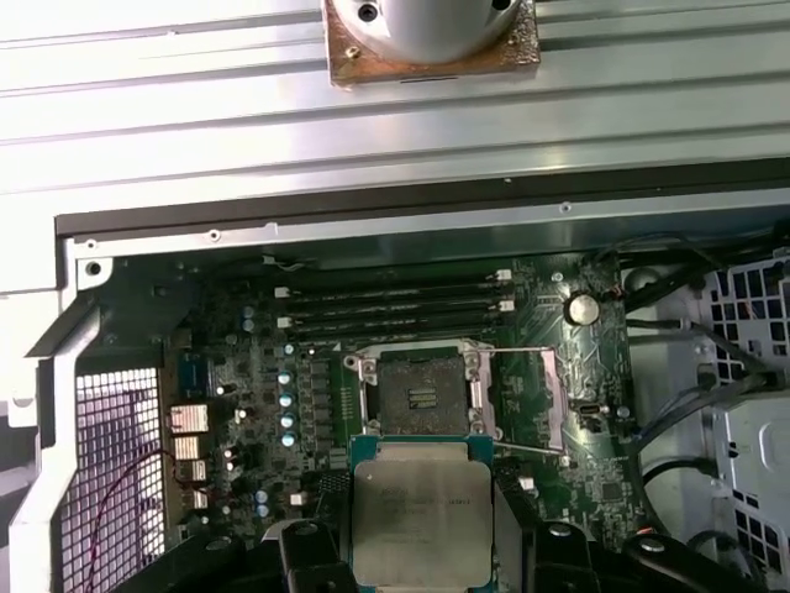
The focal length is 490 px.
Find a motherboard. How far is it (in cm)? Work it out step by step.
Position in the image: (300, 358)
Edge pixels: (169, 416), (632, 399)
Apparent size = sqrt((632 - 169)^2 + (416 - 399)^2) = 463 px
Physical size: about 30.3 cm
Distance = focal length * physical size / apparent size = 490 * 30.3 / 463 = 32.1 cm
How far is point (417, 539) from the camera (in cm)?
15.0
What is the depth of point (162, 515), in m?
0.29
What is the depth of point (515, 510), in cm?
12.3
